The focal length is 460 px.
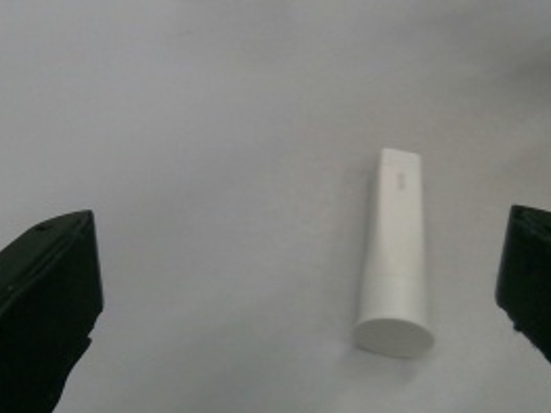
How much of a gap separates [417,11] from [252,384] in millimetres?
292

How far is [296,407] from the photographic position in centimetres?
15.4

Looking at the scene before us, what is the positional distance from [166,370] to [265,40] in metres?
0.21

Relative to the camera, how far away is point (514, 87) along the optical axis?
0.29m

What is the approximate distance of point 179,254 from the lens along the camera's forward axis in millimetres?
186

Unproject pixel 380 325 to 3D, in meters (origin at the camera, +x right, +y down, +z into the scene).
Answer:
(0.035, 0.041, 0.157)

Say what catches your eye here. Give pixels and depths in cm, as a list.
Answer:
- tube (397, 254): 17.2 cm

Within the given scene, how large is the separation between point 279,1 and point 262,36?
0.168 ft

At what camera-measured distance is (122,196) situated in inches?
7.98

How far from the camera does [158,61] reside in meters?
0.27

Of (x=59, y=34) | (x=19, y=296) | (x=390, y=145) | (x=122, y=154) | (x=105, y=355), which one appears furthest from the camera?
(x=59, y=34)

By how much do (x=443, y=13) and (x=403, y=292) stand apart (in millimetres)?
258

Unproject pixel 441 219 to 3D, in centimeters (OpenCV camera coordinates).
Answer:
(7.5, 0.6, 21.2)

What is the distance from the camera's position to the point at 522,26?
0.34 m

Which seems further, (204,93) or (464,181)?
(204,93)

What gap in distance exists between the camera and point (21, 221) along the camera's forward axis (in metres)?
0.19

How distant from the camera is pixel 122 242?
7.38 inches

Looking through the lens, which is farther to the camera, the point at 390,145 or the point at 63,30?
the point at 63,30
